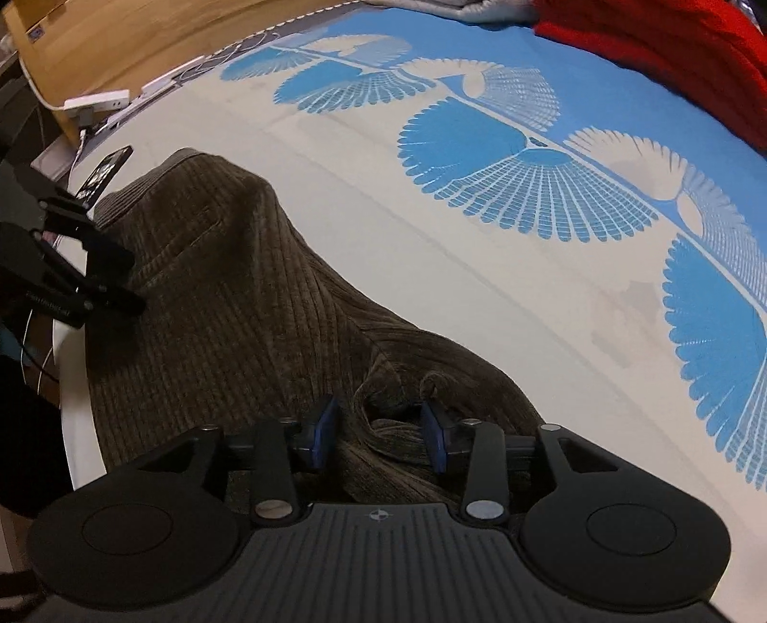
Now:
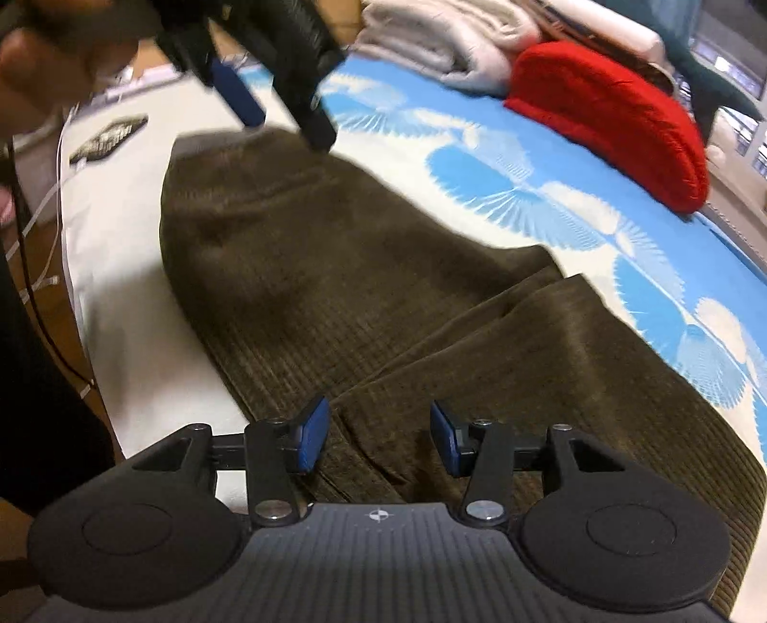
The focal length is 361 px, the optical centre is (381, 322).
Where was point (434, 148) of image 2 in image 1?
[419, 110]
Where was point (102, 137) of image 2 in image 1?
[90, 183]
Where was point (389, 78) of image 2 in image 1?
[395, 28]
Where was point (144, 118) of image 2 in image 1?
[128, 150]
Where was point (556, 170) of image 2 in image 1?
[594, 111]
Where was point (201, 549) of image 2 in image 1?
on the gripper
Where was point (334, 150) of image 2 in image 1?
[289, 147]
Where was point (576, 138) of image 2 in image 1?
[628, 62]
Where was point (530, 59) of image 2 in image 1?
out of view
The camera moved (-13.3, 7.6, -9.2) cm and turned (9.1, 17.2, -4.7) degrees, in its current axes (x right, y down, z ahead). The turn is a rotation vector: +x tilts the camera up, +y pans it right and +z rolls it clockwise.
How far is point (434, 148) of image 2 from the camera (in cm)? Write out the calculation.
Match in image 1: (419, 110)
Lens distortion: too large to triangulate
Estimated depth ≈ 48.8 cm
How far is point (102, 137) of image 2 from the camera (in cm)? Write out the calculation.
Match in image 1: (90, 183)
Lens distortion: too large to triangulate
Estimated depth ≈ 38.5 cm
